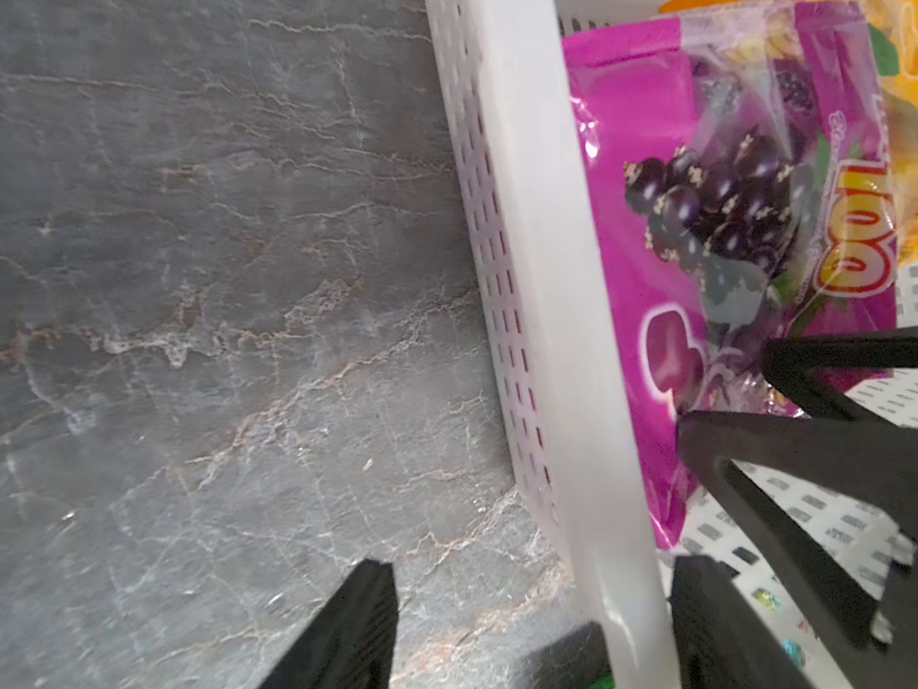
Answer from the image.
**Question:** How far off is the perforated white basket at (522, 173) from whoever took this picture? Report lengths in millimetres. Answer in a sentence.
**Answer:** The camera's distance to the perforated white basket at (522, 173) comes out to 91 mm.

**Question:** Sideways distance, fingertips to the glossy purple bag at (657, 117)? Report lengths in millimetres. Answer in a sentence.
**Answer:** With respect to the gripper tips, the lateral displacement of the glossy purple bag at (657, 117) is 38 mm right.

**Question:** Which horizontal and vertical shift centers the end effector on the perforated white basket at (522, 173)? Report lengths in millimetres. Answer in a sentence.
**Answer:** To center the perforated white basket at (522, 173) on the tool axis, the gripper moves 1 mm left and 66 mm up.

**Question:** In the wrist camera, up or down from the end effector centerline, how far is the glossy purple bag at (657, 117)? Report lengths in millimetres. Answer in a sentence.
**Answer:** In the tool frame, the up-or-down offset from the tool line to the glossy purple bag at (657, 117) is 65 mm up.

